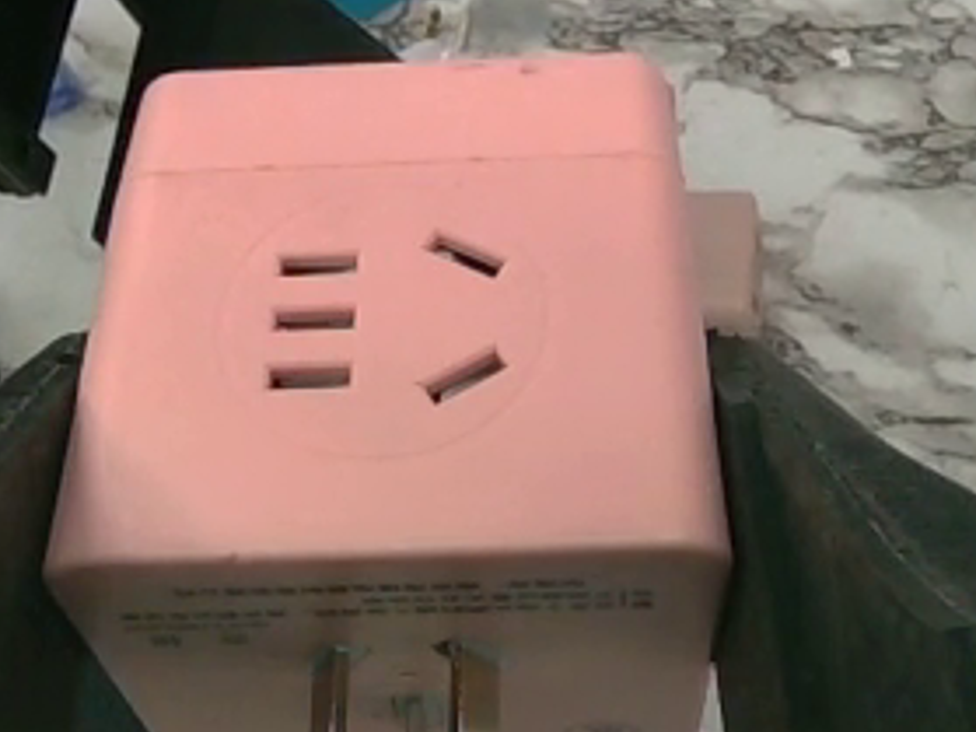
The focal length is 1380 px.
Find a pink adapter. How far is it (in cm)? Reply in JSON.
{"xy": [393, 467], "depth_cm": 11.7}
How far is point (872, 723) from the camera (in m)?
0.089
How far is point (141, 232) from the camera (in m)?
0.135
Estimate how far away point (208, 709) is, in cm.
13.4
